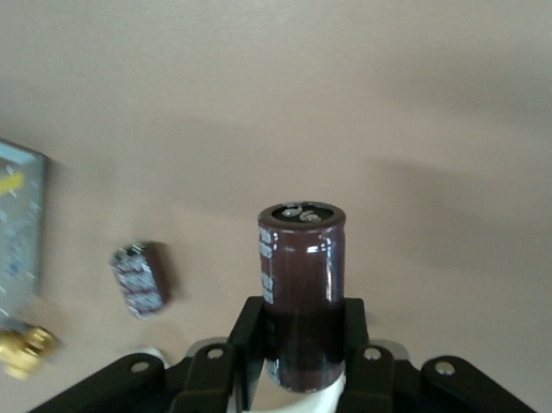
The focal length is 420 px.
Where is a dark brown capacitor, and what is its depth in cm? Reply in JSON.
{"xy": [302, 292], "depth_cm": 14.2}
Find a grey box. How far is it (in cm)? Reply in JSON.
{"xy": [11, 227], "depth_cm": 28.8}
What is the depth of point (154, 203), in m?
0.295
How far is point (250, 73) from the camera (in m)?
0.254
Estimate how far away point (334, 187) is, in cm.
27.1
